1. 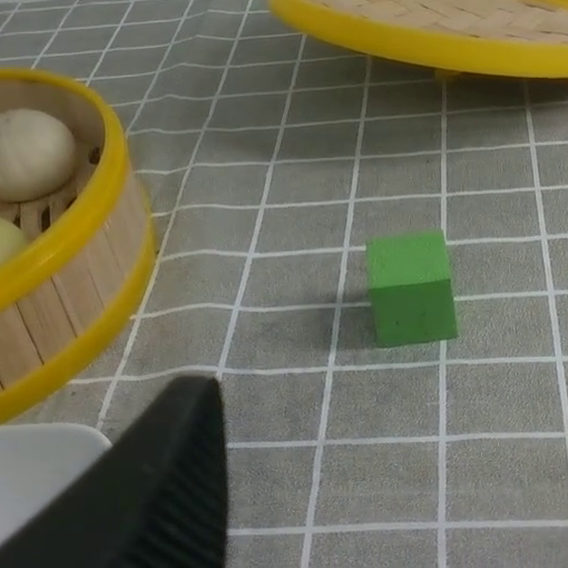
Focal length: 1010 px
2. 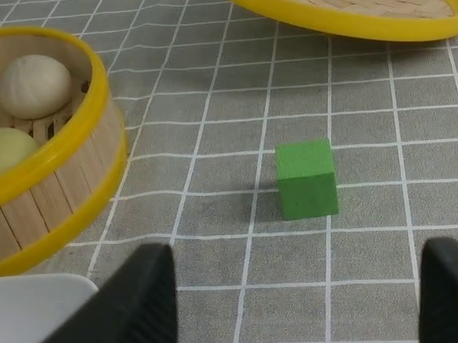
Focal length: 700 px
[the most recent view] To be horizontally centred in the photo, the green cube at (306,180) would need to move left.
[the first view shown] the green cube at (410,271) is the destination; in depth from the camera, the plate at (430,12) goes closer
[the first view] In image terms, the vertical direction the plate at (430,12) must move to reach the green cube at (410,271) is down.
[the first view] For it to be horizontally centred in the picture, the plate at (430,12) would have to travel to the left.
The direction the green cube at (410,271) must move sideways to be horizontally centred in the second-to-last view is left.
